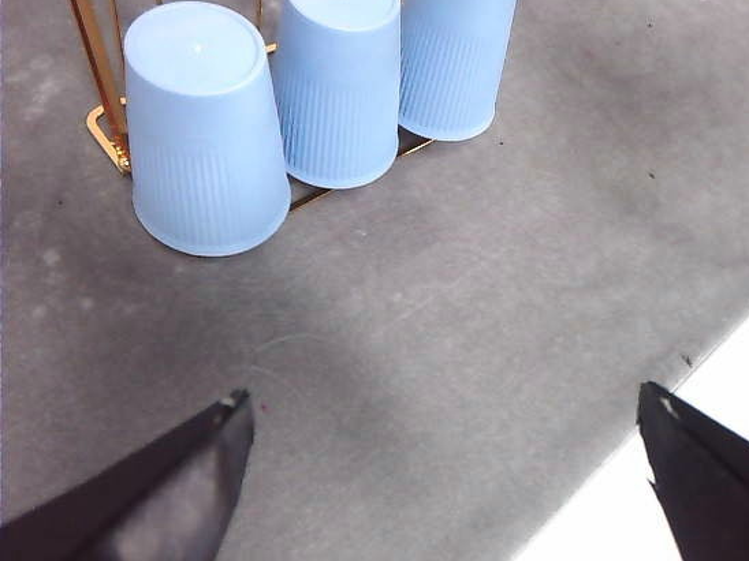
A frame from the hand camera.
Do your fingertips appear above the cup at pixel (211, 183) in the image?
no
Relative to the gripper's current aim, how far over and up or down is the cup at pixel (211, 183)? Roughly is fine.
111 millimeters left, then 1 millimeter up
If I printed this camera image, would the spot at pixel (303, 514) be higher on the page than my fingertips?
no
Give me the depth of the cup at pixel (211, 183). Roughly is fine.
289 millimeters
